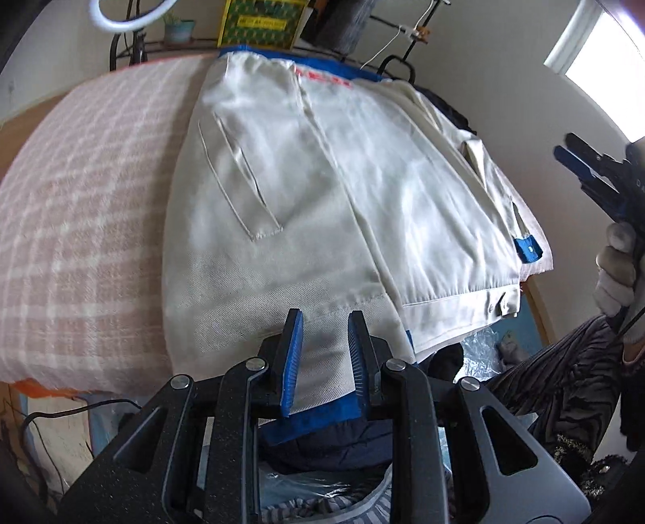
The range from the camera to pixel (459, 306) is 20.7 cm.
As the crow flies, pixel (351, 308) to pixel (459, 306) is 12.9 cm.
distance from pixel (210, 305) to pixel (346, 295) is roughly 7.9 cm
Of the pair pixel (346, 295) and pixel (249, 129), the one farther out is pixel (249, 129).
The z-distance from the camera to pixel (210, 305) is 12.3 cm.
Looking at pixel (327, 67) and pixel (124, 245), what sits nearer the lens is pixel (124, 245).
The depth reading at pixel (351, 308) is 14.5 cm.
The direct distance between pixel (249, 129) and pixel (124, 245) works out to 14.3 cm.
